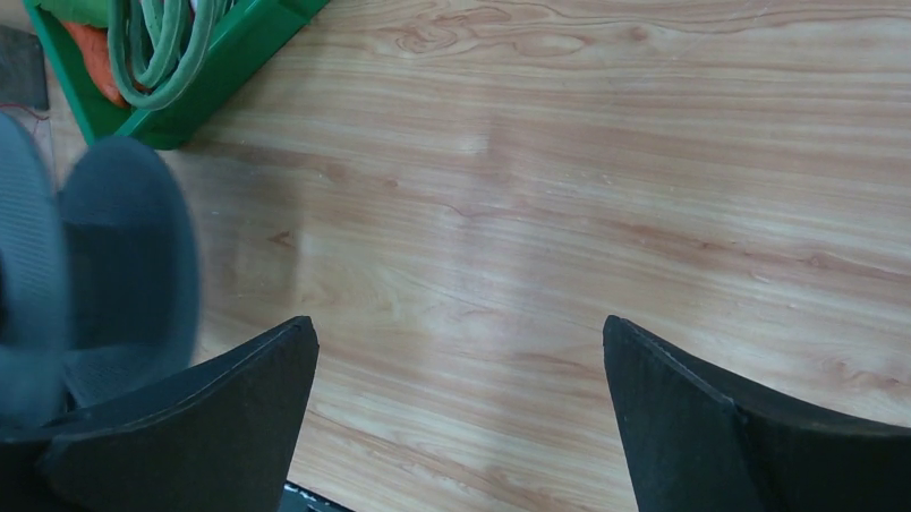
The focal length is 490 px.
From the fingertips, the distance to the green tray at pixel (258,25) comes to 298 mm.
